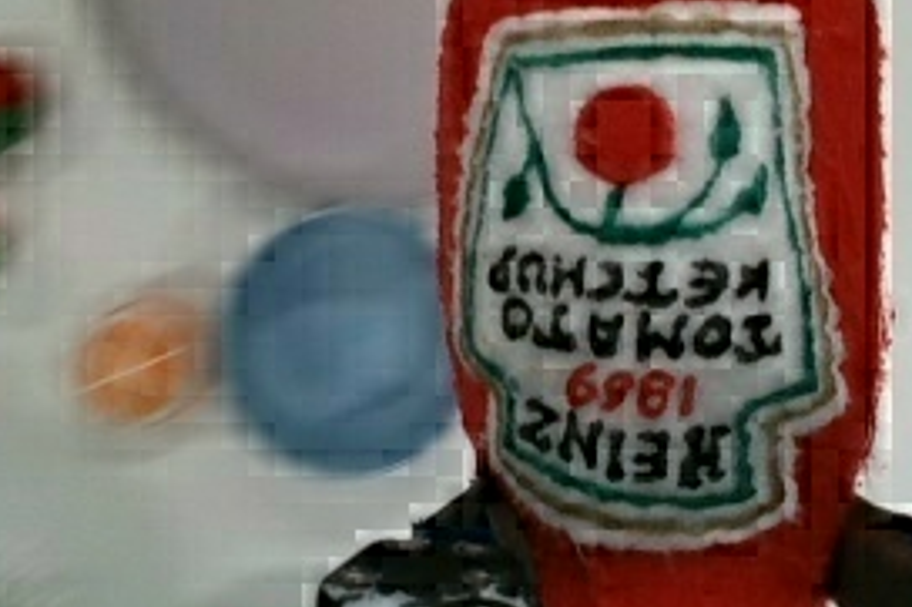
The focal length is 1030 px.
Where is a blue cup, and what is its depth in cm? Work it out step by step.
Pixel: (333, 323)
Endpoints: (315, 216), (352, 471)
Size in pixels = √((352 - 315)² + (471 - 216)²) = 258 px
Real size ≈ 11.1 cm
Depth = focal length × real size / size in pixels = 1030 × 11.1 / 258 = 44.3 cm
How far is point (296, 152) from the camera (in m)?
0.45
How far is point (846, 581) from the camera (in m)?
0.15
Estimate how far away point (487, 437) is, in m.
0.14
